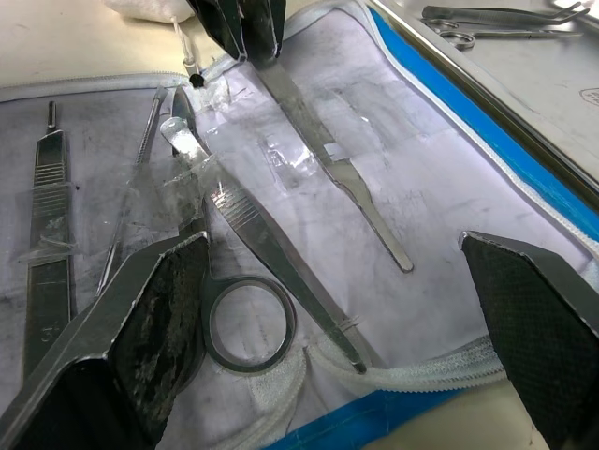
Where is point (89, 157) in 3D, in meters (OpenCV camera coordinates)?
(-0.071, -0.021, 0.125)

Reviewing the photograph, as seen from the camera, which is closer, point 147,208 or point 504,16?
point 147,208

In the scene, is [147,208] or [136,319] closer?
[136,319]

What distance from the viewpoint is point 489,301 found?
85 millimetres

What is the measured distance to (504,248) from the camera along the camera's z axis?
0.079m

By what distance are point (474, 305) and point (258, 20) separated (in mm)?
133

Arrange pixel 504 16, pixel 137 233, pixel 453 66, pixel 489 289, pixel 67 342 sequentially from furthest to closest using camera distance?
pixel 504 16 > pixel 453 66 > pixel 137 233 > pixel 489 289 > pixel 67 342

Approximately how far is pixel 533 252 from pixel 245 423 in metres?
0.071

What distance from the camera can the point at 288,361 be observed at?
90 millimetres

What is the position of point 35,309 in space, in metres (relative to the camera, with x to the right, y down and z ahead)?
(-0.064, 0.022, 0.089)

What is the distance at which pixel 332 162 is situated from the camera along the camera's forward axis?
12.4 centimetres

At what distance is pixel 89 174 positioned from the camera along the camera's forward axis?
4.71 inches

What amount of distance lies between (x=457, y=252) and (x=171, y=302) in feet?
0.253

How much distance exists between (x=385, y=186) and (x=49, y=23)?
0.205m

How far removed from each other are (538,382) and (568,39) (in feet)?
0.717

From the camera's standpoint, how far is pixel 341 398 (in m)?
0.083

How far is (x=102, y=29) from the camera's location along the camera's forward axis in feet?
0.647

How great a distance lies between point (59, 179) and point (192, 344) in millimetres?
74

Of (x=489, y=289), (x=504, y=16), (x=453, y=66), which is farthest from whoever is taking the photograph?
(x=504, y=16)

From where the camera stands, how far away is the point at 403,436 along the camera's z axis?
0.262 feet

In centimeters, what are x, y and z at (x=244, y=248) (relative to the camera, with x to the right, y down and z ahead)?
(-1.6, 0.8, 10.8)

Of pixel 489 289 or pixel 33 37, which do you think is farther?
pixel 33 37

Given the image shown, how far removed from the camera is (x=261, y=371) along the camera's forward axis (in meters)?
0.089
